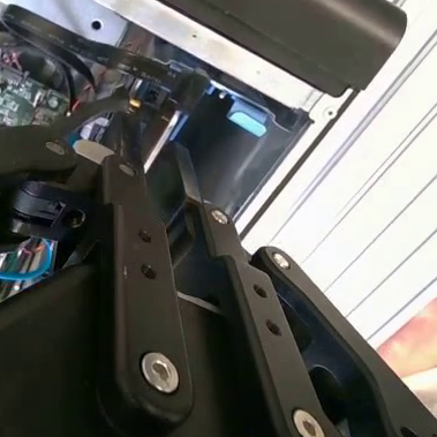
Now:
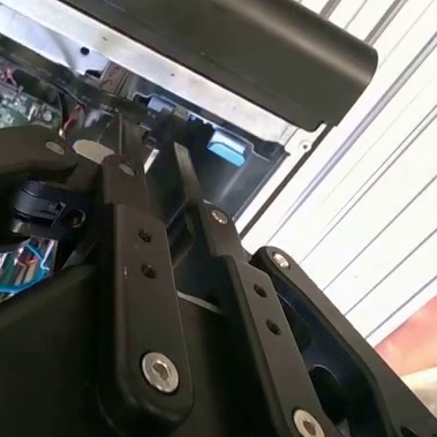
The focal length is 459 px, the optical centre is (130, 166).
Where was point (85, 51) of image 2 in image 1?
[98, 24]
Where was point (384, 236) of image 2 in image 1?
[394, 227]
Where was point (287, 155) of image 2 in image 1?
[311, 122]
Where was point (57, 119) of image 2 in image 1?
[63, 105]
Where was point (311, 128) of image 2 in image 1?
[337, 93]
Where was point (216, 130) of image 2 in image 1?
[235, 101]
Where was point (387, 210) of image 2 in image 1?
[398, 200]
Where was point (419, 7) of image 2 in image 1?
out of view
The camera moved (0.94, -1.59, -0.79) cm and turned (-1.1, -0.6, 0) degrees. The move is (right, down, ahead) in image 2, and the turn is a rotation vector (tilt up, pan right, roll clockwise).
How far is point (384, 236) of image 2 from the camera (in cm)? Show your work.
Same point in image 1: (394, 227)
Lens distortion: small
Corrected for the turn = (394, 227) rotated by (1.1, 0.6, 0) degrees = (400, 218)
Shift in y = 218 - 236 = -18 px
Pixels from centre = 218 - 166 = 52 px
Depth = (focal length * move down - pixels from centre * move ahead) / shift = (459 * (-1.59) - 52 * (-0.79)) / (-18) = (-729.81 - (-41.08)) / (-18) = -688.73 / (-18) = 38.3 cm
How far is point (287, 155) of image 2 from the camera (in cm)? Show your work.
Same point in image 1: (311, 122)
Lens distortion: small
Corrected for the turn = (311, 122) rotated by (1.1, 0.6, 0) degrees = (317, 113)
Shift in y = 113 - 155 = -42 px
Pixels from centre = 113 - 166 = -53 px
Depth = (focal length * move down - pixels from centre * move ahead) / shift = (459 * (-1.59) - (-53) * (-0.79)) / (-42) = (-729.81 - 41.87) / (-42) = -771.68 / (-42) = 18.4 cm
